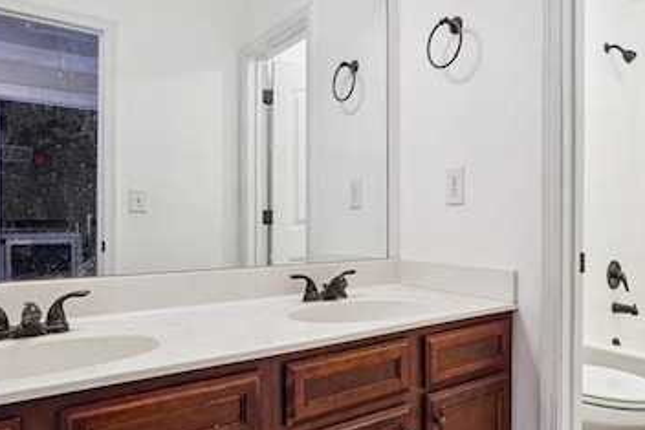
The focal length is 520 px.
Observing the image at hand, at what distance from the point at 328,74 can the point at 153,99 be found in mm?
652

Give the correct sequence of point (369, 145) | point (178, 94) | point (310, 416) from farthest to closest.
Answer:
point (369, 145)
point (178, 94)
point (310, 416)

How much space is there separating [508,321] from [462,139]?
0.63m

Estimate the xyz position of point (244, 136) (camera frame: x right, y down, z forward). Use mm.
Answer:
(-242, -264, 1808)

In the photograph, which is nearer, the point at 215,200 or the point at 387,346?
the point at 387,346

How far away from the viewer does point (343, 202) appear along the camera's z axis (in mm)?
2006

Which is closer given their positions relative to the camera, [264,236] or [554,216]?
[554,216]

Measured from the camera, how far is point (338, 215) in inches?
78.4

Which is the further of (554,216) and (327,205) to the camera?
(327,205)

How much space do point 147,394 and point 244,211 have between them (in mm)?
856

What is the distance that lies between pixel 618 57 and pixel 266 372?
104 inches

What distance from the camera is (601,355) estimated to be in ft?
7.95

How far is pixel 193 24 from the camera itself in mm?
1722

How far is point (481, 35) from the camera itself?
5.39 ft

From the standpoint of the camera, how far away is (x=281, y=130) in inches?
74.2

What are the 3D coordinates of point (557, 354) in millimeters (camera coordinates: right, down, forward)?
(681, 403, 1391)

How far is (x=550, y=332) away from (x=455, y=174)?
618mm

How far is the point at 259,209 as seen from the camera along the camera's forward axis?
1.82 metres

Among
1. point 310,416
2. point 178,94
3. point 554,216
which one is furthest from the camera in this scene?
point 178,94

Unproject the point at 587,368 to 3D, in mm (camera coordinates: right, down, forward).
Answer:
(1183, 689, 2129)

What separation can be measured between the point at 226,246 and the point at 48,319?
53 cm

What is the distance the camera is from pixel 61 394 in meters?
0.94

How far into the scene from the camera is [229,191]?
1.77 meters
